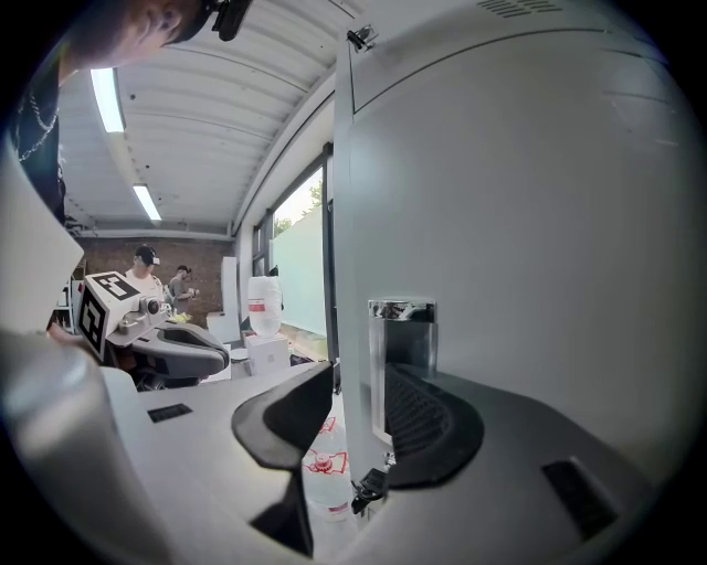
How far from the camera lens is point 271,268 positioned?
97.66 inches

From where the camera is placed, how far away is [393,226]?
0.102 metres

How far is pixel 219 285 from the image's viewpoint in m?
3.486

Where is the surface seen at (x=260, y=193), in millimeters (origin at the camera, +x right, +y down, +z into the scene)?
(-1349, -1260, 2024)

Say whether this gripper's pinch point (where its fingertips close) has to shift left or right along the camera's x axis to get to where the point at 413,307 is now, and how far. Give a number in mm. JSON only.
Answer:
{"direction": "right", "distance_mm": 45}

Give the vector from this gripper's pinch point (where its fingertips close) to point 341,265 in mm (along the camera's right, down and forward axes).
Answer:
(-4, -67, 32)

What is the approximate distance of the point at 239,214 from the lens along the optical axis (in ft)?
9.083

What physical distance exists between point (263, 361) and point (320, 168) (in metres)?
1.902

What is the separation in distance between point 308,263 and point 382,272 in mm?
1656

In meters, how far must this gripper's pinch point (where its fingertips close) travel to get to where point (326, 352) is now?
1.651

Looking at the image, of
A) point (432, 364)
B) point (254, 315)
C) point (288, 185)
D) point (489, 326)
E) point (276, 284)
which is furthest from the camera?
point (288, 185)

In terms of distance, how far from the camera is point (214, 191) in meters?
2.120

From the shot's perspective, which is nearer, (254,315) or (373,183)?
(373,183)

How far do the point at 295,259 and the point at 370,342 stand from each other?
76.89 inches

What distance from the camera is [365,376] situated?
0.118 m

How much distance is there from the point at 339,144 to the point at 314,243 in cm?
152.3

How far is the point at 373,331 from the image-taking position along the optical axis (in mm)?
119

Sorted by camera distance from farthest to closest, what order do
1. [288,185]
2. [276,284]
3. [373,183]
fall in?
[288,185]
[276,284]
[373,183]

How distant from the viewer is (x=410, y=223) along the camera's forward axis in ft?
0.306

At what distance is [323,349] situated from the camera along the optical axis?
5.390ft

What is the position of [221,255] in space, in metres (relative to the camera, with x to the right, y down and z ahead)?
(-3.367, -0.675, 3.529)

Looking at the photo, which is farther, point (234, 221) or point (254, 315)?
point (234, 221)

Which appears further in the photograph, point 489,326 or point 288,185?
point 288,185

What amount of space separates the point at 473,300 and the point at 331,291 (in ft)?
4.089

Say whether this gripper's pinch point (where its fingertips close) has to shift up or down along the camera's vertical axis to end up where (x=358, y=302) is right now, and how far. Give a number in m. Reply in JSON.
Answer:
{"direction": "up", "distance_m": 0.037}

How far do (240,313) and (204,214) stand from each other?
231.4cm

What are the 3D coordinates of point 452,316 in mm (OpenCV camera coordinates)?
(50, 17, 77)
